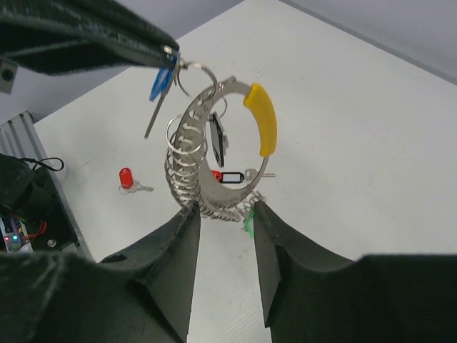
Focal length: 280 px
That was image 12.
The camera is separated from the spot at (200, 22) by 31.4 inches.
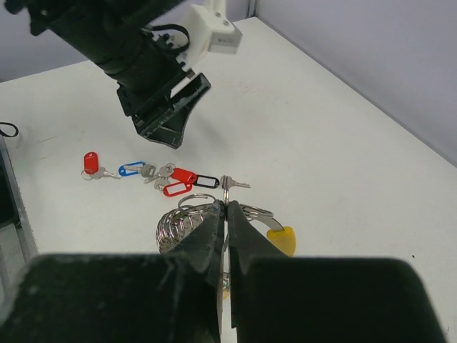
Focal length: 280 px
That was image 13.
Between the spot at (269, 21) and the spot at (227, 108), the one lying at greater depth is the spot at (269, 21).
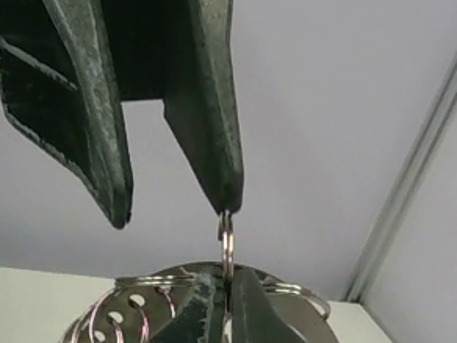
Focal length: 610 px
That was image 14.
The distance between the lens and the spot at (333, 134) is 36.8 inches.
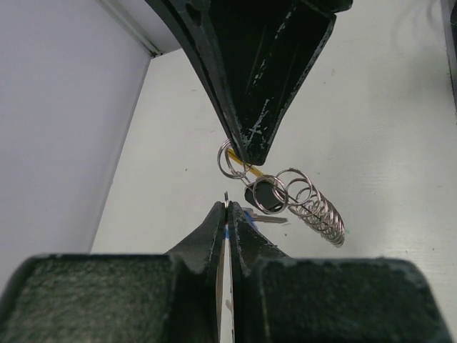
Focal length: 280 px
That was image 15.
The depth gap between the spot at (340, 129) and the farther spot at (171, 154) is 7.1 inches.
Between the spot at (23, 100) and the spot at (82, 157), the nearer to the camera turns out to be the spot at (23, 100).
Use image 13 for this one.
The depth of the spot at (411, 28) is 21.0 inches.
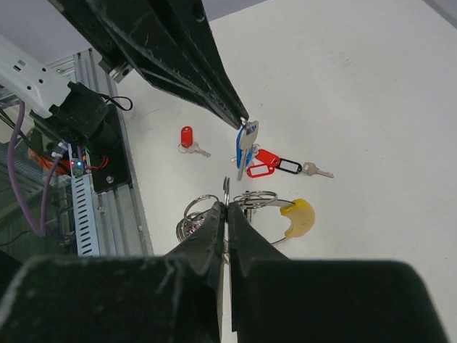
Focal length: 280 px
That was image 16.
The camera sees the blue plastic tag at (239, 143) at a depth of 8.7 inches.
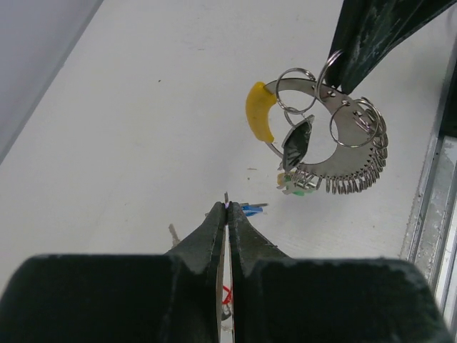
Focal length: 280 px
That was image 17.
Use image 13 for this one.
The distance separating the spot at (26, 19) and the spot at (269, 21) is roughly 24.3 inches.
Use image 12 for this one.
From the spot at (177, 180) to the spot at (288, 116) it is 16.2 inches.
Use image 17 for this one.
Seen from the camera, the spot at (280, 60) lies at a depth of 19.6 inches.
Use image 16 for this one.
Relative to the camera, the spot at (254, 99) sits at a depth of 22.1 inches.
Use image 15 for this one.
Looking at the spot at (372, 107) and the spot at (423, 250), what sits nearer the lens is the spot at (423, 250).
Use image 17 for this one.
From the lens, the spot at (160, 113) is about 20.0 inches away.
